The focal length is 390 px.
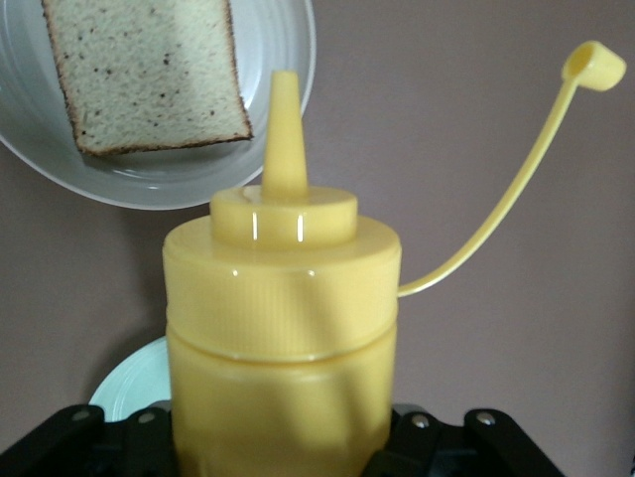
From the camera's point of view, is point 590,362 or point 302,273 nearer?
point 302,273

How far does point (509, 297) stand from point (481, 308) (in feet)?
0.106

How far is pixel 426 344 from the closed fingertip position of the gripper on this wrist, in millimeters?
238

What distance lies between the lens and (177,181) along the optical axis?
25.5 cm

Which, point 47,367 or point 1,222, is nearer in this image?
point 1,222

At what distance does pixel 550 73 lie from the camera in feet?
1.039

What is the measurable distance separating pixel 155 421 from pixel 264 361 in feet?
0.158

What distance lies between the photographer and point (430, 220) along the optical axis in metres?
0.329

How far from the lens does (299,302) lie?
8.0cm

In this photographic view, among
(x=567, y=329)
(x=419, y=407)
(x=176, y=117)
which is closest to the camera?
(x=419, y=407)

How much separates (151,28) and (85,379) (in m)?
0.253

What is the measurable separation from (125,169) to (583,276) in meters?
0.437

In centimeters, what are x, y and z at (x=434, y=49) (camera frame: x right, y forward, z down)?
(8.6, 28.6, -14.3)

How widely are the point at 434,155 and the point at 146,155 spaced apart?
0.216 m

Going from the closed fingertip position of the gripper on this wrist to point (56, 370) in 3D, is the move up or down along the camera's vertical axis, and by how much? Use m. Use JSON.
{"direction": "down", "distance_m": 0.037}

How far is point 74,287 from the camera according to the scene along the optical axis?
10.61 inches

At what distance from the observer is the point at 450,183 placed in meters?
0.323

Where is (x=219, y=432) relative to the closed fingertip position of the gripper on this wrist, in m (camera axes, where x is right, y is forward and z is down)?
(-0.012, -0.076, -0.016)

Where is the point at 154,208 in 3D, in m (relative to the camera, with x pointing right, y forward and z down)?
(-0.105, 0.242, -0.020)

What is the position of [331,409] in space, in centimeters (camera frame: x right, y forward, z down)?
(0.3, 8.8, 3.9)

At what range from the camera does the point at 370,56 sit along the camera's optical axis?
27.6 cm

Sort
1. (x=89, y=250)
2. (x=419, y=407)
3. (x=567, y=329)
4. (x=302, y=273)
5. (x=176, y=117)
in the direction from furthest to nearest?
(x=567, y=329) → (x=89, y=250) → (x=176, y=117) → (x=419, y=407) → (x=302, y=273)

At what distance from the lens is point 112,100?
229 mm

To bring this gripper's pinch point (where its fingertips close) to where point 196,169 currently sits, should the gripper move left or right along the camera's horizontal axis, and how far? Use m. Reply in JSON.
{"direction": "left", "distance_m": 0.072}

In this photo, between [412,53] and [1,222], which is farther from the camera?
[412,53]

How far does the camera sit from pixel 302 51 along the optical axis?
0.799 feet

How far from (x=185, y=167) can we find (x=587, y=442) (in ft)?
1.894
